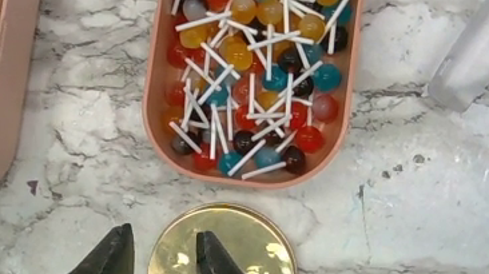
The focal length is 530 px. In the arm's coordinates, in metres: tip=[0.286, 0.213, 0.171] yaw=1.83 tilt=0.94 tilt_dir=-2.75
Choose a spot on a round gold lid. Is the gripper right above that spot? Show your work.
Round gold lid: pixel (257, 245)
Going straight down, the gripper lands at: (222, 224)
Offset right in the picture ≈ 0.019 m
Offset up in the picture ≈ -0.012 m
Picture right, in the arm's axes = (cos(yaw), sin(yaw)) = (cos(1.83), sin(1.83)) = (-0.256, 0.967)
Picture up, in the arm's axes = (-sin(yaw), cos(yaw)) = (-0.967, -0.256)
Move = offset right × picture right + offset up × picture up = 0.019 × (-0.256, 0.967) + (-0.012) × (-0.967, -0.256) = (0.007, 0.021) m
Target = tip + move = (0.286, 0.213) + (0.007, 0.021) = (0.293, 0.234) m
Distance to move = √(0.007² + 0.021²) = 0.022 m
Lined up (within 0.02 m)? 0.022 ≥ 0.02, so no
